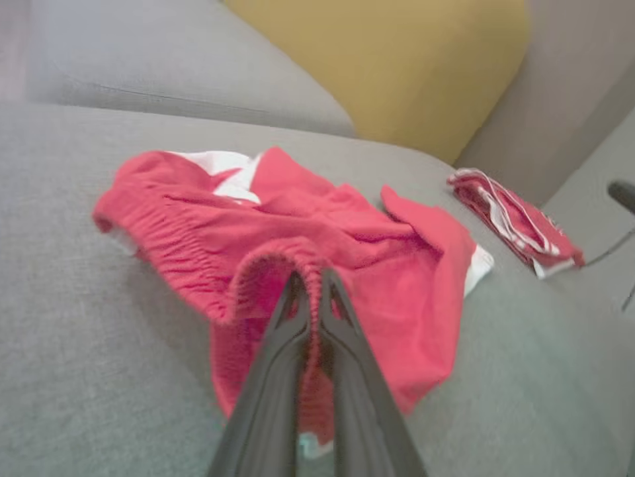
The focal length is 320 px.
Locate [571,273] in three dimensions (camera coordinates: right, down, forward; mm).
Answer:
(335, 47, 422)

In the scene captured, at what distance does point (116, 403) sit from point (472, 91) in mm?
821

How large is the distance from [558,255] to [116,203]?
0.416 metres

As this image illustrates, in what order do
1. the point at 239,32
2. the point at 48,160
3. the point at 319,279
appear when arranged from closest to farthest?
1. the point at 319,279
2. the point at 48,160
3. the point at 239,32

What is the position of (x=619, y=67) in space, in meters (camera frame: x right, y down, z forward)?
(0.591, -0.335, 0.624)

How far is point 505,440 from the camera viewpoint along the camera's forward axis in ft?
0.606

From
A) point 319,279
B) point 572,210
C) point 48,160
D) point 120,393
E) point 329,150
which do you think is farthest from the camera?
point 572,210

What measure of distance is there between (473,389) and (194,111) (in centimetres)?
48.7

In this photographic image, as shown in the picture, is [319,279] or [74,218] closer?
[319,279]

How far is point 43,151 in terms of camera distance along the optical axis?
0.205 m

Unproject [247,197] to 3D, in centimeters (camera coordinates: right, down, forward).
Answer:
(-4.0, -2.3, 18.3)

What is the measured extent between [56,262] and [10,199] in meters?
0.055

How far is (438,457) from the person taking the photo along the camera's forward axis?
0.158 meters

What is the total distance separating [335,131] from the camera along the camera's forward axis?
65.7cm

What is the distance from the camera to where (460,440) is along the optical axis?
0.170 metres

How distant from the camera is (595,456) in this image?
0.215 metres

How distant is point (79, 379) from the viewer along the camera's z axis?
11.8 centimetres

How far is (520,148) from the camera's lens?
77.6 centimetres

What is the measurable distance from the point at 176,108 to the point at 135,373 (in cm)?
43.5

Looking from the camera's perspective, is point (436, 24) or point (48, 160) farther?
point (436, 24)

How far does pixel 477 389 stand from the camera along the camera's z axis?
0.201 metres

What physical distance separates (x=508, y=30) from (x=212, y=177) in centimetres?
73.7

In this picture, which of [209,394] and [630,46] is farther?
[630,46]
